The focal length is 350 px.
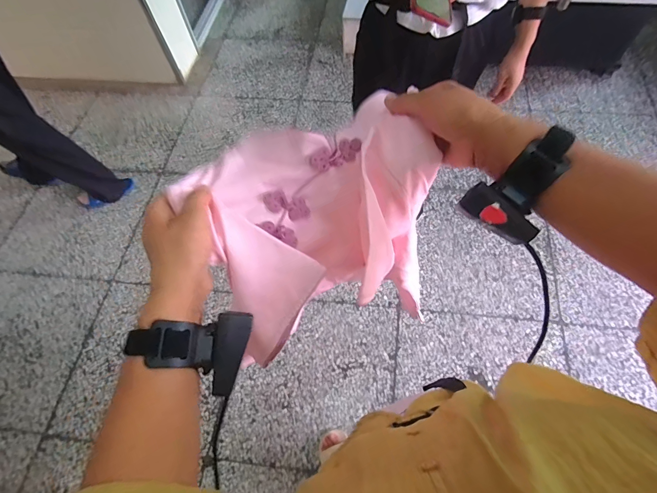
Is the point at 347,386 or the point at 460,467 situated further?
the point at 347,386

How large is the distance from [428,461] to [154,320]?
0.232 m

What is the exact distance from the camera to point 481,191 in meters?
0.323

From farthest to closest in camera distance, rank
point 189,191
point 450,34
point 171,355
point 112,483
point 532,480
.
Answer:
point 450,34, point 189,191, point 171,355, point 112,483, point 532,480

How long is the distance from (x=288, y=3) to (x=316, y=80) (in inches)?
30.44

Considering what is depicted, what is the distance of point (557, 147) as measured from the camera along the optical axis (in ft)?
0.949

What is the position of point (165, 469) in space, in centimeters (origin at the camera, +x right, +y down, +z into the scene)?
(-11.2, 15.4, 24.3)

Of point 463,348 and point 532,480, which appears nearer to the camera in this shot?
point 532,480

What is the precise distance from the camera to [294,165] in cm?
38.2

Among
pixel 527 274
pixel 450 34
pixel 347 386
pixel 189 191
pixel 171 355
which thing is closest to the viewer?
pixel 171 355

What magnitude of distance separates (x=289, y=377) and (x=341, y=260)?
96.8cm

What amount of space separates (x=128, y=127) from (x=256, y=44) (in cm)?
90.8

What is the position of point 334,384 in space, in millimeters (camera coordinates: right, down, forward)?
(22, 496, 1267)

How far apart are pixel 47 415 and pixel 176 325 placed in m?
1.399

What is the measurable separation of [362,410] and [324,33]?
2073 millimetres

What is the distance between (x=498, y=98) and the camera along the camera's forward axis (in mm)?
915

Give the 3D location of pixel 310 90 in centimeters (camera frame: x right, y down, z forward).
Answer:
(-9.9, -85.4, 193.1)

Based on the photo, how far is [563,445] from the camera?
0.703 ft

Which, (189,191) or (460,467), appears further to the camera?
(189,191)

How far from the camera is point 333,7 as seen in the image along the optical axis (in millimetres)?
2210

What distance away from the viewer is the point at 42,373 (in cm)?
130.5

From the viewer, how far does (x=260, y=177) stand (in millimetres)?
380

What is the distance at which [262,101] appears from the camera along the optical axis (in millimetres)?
1928
